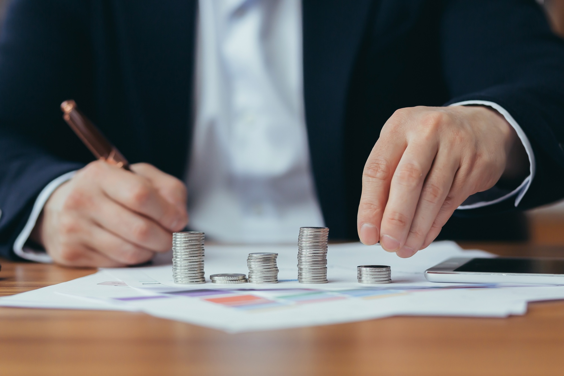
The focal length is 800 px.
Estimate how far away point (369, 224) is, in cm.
45.7
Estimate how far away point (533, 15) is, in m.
0.772
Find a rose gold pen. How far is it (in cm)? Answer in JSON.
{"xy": [92, 135], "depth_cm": 60.1}
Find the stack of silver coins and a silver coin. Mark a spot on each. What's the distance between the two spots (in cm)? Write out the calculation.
Stack of silver coins: at (312, 254), depth ≈ 47.6 cm
Silver coin: at (229, 281), depth ≈ 47.4 cm
Offset in the image plane ≈ 5.2 cm
Depth offset = 47.6 - 47.4 = 0.2 cm
Total distance = √(offset in the image plane² + depth offset²) = √(5.2² + 0.2²) = 5.2 cm
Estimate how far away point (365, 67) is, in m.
0.781
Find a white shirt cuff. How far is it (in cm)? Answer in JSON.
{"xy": [526, 147], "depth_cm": 55.9}
